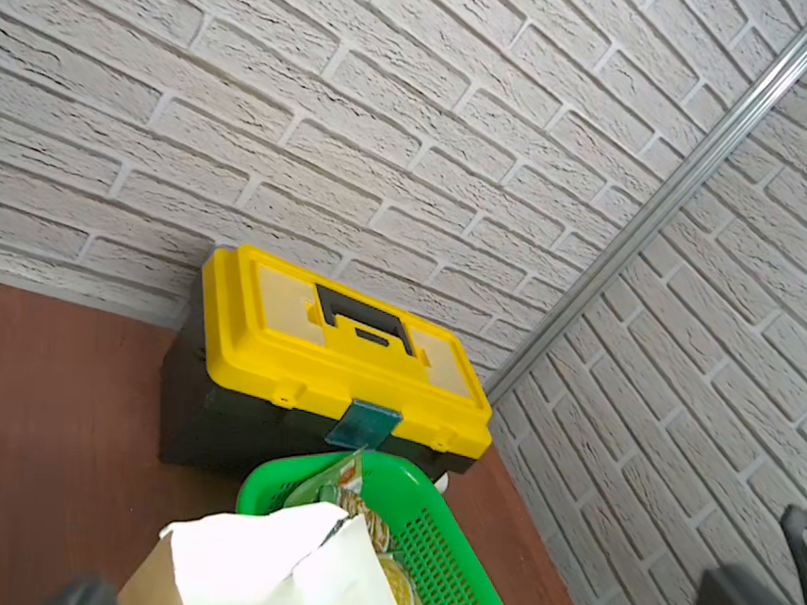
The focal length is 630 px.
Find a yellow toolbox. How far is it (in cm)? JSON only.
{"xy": [297, 368], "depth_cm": 61.2}
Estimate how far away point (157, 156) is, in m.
0.71
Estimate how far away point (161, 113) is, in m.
0.68
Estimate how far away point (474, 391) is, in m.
0.75
